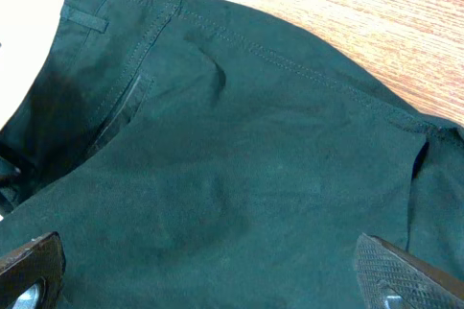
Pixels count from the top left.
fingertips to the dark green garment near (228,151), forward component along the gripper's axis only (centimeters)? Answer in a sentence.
Ignoring sideways offset, the dark green garment near (228,151) is ahead of the fingertips along the gripper's pointing direction by 15.2 cm.
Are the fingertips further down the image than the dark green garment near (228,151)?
Yes.
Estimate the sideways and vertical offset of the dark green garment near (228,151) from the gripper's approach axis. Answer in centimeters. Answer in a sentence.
In the gripper frame, pointing the fingers straight at the dark green garment near (228,151) calls for a shift of 1.0 cm right and 4.5 cm down.
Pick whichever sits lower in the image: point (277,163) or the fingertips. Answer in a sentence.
In the image, the fingertips appear lower than point (277,163).
